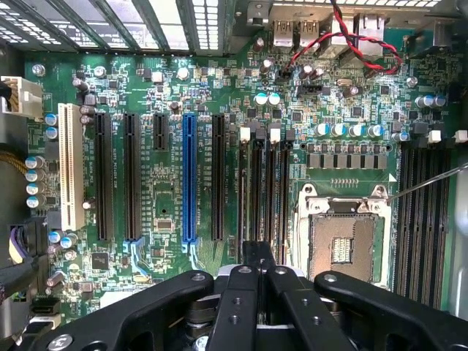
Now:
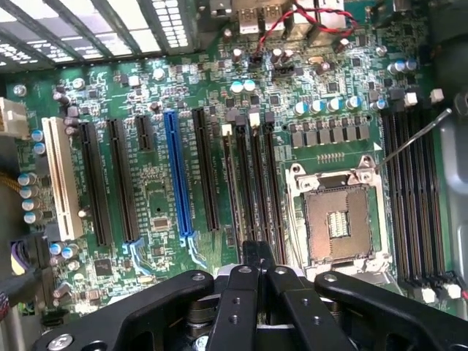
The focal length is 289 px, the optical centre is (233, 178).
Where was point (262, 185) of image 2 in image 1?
[272, 201]
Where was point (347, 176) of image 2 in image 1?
[358, 204]
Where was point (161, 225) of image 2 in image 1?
[165, 227]
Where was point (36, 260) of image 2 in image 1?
[34, 247]
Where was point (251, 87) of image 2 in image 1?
[276, 101]
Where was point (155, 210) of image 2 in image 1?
[160, 211]
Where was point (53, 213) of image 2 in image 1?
[57, 200]
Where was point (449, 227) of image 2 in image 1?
[450, 268]
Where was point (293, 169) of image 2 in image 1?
[305, 189]
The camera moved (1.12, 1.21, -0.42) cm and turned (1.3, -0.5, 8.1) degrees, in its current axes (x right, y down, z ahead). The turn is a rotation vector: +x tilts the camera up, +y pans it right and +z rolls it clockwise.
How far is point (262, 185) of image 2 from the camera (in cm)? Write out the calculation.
Same point in image 1: (272, 201)
Lens distortion: small
Without the rotation = (272, 201) rotated by (-1.3, 0.5, -8.1) degrees = (278, 202)
Shift in y = 202 - 185 = 17 px
Pixels from centre = 202 - 178 = 24 px
Depth = (focal length × move down - pixels from centre × move ahead) / shift = (289 × 1.21 - 24 × (-0.42)) / 17 = (349.69 - (-10.08)) / 17 = 359.77 / 17 = 21.2 cm
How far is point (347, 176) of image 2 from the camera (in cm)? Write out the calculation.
Same point in image 1: (358, 204)
Lens distortion: small
Without the rotation = (358, 204) rotated by (-1.3, 0.5, -8.1) degrees = (364, 193)
Shift in x = 364 - 347 = 17 px
Pixels from centre = 364 - 233 = 131 px
Depth = (focal length × move right - pixels from centre × move ahead) / shift = (289 × 1.12 - 131 × (-0.42)) / 17 = (323.68 - (-55.02)) / 17 = 378.7 / 17 = 22.3 cm
